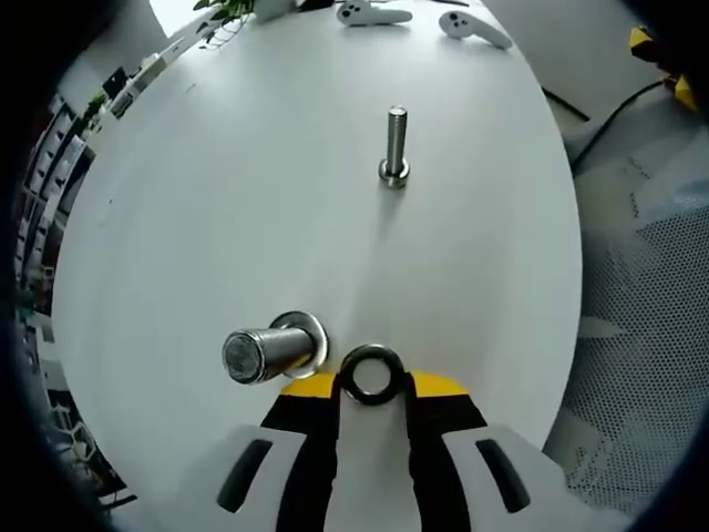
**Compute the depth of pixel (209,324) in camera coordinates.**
About 13.5 centimetres

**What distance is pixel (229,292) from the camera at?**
About 13.9 centimetres

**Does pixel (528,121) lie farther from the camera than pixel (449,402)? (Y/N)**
Y

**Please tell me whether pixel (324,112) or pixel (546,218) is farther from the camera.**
Pixel (324,112)

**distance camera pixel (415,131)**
About 16.4 centimetres

